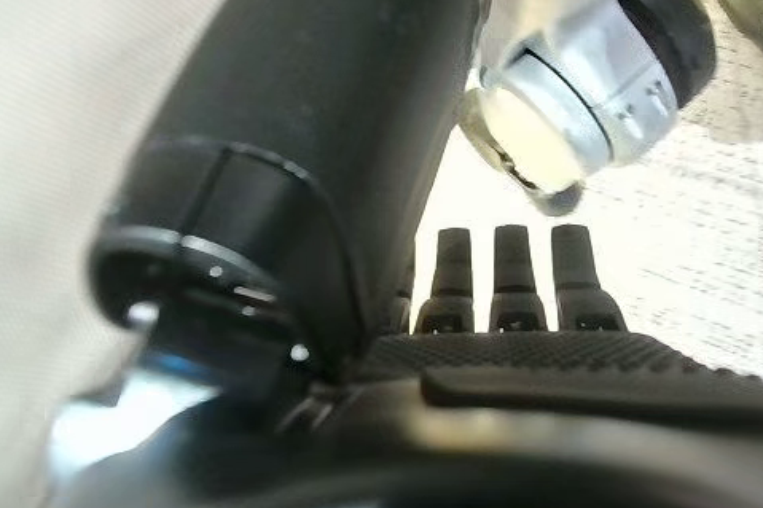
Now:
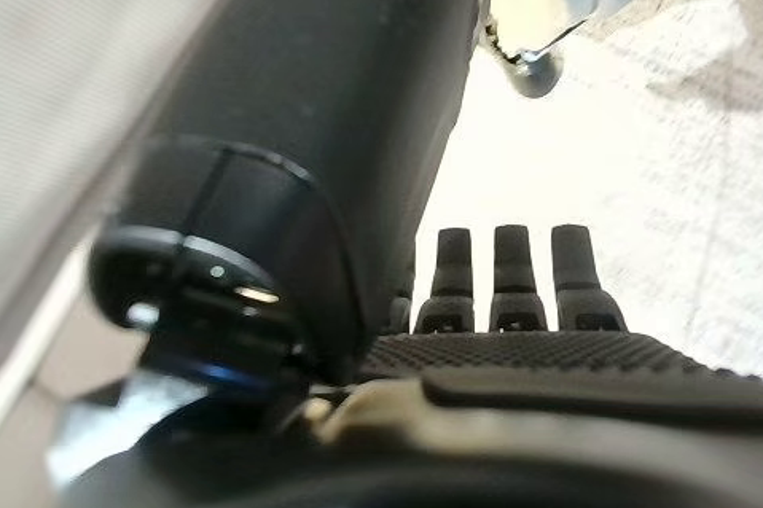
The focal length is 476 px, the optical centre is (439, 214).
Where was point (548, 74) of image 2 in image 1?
[568, 196]
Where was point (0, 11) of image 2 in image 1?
[24, 239]
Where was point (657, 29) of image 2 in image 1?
[676, 135]
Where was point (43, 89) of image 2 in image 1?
[67, 302]
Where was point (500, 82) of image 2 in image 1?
[523, 203]
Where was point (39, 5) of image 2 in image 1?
[61, 226]
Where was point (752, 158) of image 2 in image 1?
out of view
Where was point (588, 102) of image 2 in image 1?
[617, 215]
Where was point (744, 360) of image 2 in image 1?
out of view
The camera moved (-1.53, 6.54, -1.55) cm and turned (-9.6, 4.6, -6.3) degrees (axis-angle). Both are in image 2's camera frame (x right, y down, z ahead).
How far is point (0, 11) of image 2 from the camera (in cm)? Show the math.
Same point in image 1: (24, 239)
Lens distortion: small
Corrected for the turn = (24, 239) rotated by (9.6, -4.6, 6.3) degrees = (-51, 105)
Shift in y = 105 - 11 = 94 px
Pixels from centre = 105 - 214 = -109 px
Depth = (focal length × move down - pixels from centre × move ahead) / shift = (476 × 6.54 - (-109) × (-1.55)) / 94 = (3113.04 - 168.95) / 94 = 2944.09 / 94 = 31.3 cm
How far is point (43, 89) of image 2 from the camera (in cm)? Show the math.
Same point in image 1: (67, 302)
Lens distortion: small
Corrected for the turn = (67, 302) rotated by (9.6, -4.6, 6.3) degrees = (2, 179)
Shift in y = 179 - 89 = 90 px
Pixels from centre = 179 - 214 = -35 px
Depth = (focal length × move down - pixels from centre × move ahead) / shift = (476 × 6.54 - (-35) × (-1.55)) / 90 = (3113.04 - 54.25) / 90 = 3058.79 / 90 = 34.0 cm
